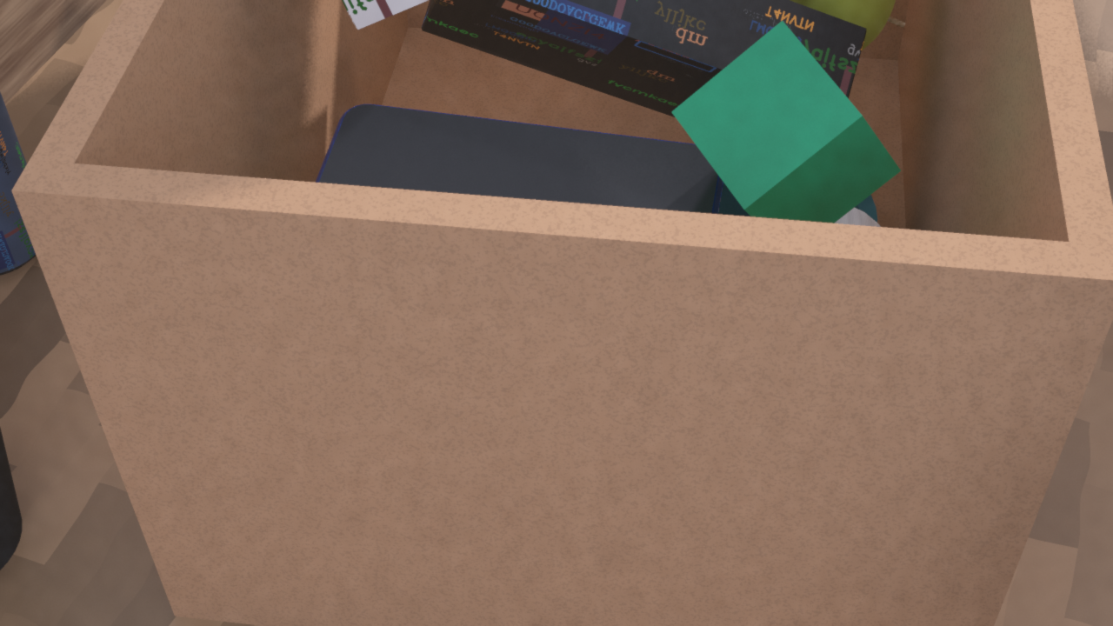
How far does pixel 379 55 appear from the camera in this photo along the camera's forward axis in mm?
757

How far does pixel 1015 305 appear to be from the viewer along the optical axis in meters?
0.382

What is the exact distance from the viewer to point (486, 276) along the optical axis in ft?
1.313

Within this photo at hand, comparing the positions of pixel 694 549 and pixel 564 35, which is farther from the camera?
pixel 564 35

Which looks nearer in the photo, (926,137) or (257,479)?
(257,479)

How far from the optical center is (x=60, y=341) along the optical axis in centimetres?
66.1

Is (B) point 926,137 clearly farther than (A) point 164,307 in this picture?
Yes

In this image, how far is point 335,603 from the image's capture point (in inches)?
21.16

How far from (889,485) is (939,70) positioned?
258 mm

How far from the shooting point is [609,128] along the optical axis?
29.75 inches

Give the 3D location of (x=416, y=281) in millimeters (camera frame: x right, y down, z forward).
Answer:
(-39, -9, 405)

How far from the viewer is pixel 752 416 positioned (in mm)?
428

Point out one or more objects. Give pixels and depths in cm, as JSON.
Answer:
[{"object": "cube", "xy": [785, 135], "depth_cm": 45.6}]

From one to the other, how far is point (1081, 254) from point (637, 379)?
0.417 ft

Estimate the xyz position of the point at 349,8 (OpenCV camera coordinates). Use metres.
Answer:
(-0.076, -0.112, 0.530)

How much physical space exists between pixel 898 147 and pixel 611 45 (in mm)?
213

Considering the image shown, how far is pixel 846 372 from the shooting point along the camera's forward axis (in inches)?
16.10

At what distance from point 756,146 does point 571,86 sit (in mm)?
332
